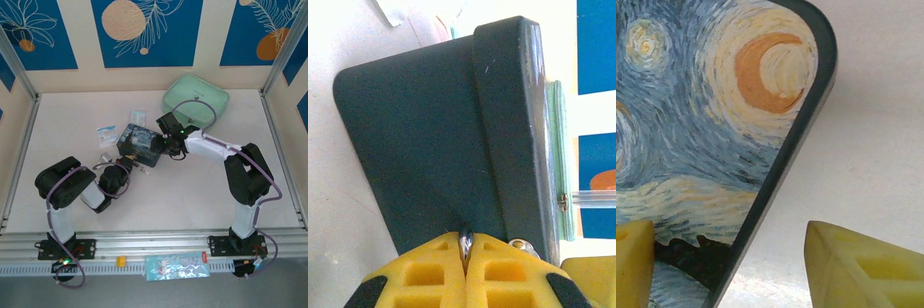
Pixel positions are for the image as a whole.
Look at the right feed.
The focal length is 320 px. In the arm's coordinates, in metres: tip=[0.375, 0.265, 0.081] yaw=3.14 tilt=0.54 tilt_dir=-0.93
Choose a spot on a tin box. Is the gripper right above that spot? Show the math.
Tin box: at (633, 84)
Going straight down, the gripper lands at: (732, 236)
Offset right in the image ≈ -0.027 m
Offset up in the image ≈ 0.045 m
Image right, in the arm's axes = (cos(yaw), sin(yaw)) = (cos(3.14), sin(3.14)) = (-1.000, 0.002)
Image up, in the arm's axes = (-sin(yaw), cos(yaw)) = (-0.002, -1.000)
Move = offset right × image right + offset up × image up = -0.027 × (-1.000, 0.002) + 0.045 × (-0.002, -1.000) = (0.027, -0.045) m
New position = tip + move = (0.375, 0.265) + (0.027, -0.045) = (0.402, 0.220) m
Length of the move = √(0.027² + (-0.045)²) = 0.052 m
Lined up (within 0.02 m)? 0.052 ≥ 0.02, so no
